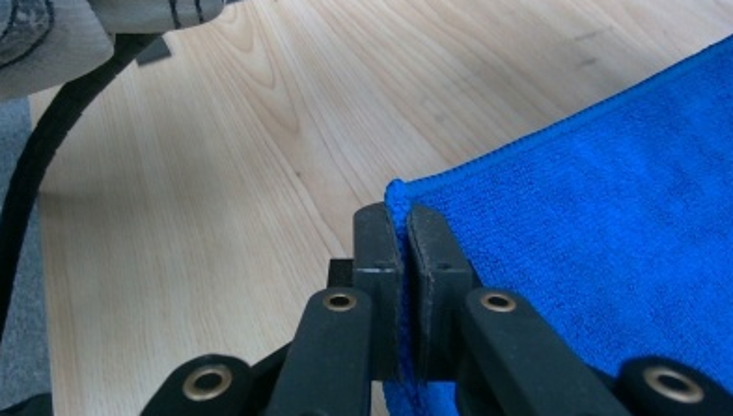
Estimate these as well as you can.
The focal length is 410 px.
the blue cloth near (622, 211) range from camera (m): 0.17
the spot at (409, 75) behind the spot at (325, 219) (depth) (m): 0.05
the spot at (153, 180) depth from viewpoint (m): 0.20
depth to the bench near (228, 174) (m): 0.20
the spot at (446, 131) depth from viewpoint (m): 0.21
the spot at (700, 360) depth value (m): 0.14
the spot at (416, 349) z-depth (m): 0.08
